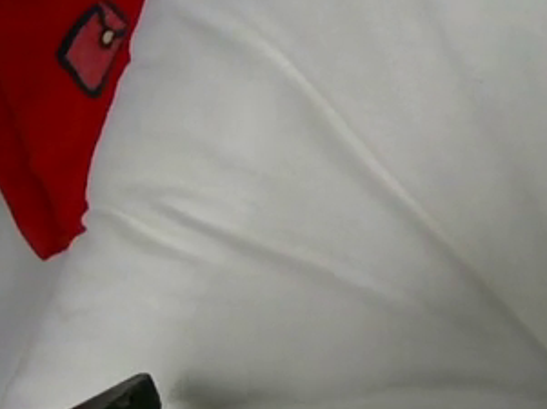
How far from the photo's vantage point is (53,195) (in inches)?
15.45

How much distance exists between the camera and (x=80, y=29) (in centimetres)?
41.1

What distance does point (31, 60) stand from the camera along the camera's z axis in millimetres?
416

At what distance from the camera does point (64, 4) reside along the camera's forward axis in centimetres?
41.9

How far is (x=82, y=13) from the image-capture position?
41.4 centimetres

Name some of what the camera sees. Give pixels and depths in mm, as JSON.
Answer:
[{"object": "pillowcase", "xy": [49, 15], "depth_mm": 420}]

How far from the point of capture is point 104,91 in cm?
39.5

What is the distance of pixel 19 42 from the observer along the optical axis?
0.421m

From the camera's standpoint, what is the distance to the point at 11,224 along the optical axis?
460mm
